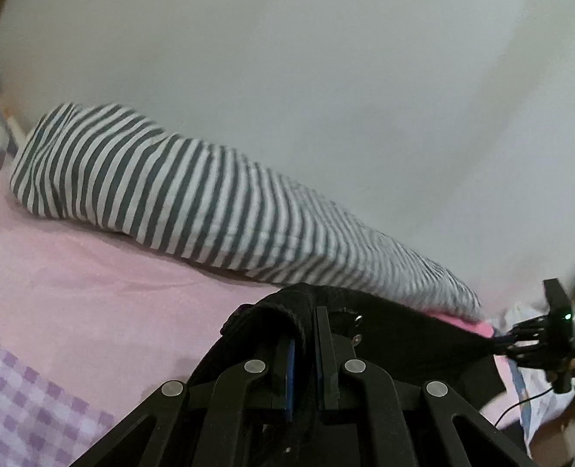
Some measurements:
1. Next, the distance between the long grey-and-white striped bolster at (x=197, y=206) and the white wall at (x=343, y=81). I need it in m.
distance from the long grey-and-white striped bolster at (x=197, y=206) to the white wall at (x=343, y=81) is roughly 0.283 metres
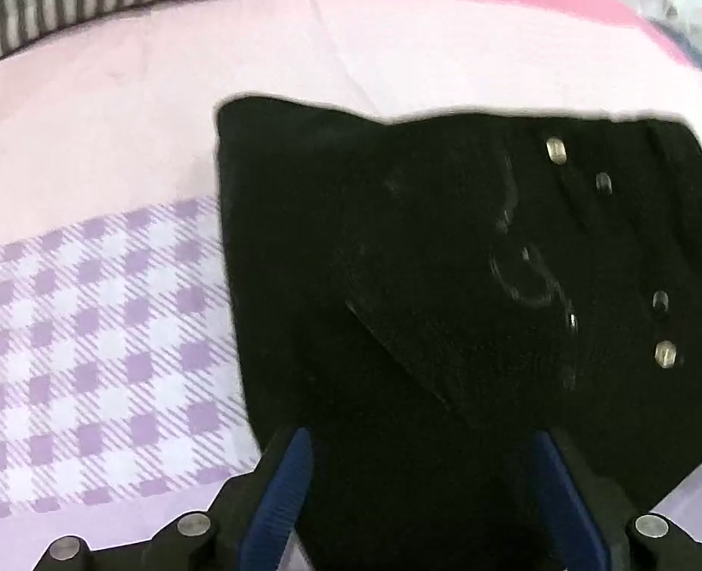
2. Next, the distance between the black pants at (x=464, y=283) and the spot at (x=498, y=83). I need it in m.
distance from the black pants at (x=464, y=283) to the spot at (x=498, y=83) is roughly 0.218 metres
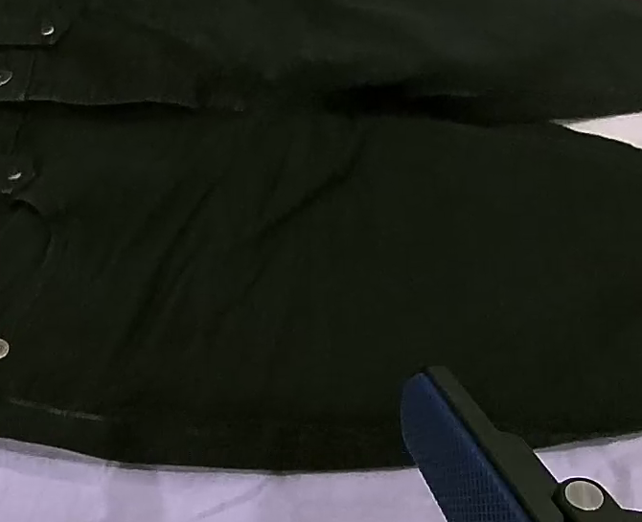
3. Next, the distance between the spot at (x=573, y=334) and the spot at (x=294, y=502). I need it in m.
distance from the spot at (x=573, y=334) to the spot at (x=294, y=502) is roughly 0.162 metres
